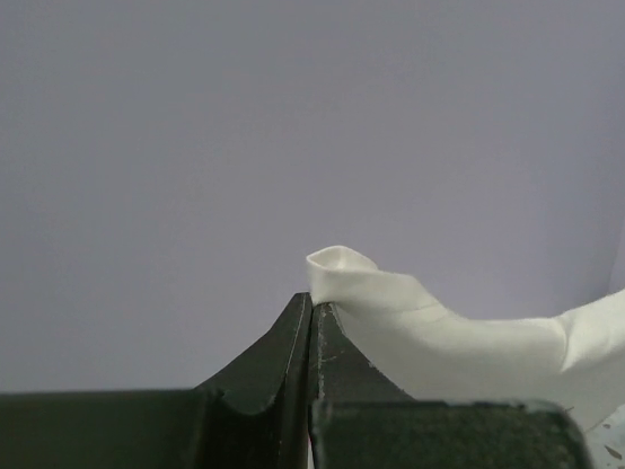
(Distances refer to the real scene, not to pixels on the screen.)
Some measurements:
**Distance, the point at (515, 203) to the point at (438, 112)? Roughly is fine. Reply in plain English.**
About 209 millimetres.

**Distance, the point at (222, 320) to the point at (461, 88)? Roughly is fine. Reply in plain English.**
About 400 millimetres.

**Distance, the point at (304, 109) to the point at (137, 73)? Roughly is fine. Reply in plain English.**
About 163 millimetres.

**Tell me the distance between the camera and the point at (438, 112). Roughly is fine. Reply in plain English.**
512 millimetres from the camera.

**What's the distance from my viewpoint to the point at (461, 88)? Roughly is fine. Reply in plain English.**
I'd say 511 millimetres.

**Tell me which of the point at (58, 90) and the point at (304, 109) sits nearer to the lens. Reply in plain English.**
That would be the point at (58, 90).

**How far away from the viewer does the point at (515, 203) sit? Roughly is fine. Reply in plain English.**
623 millimetres.

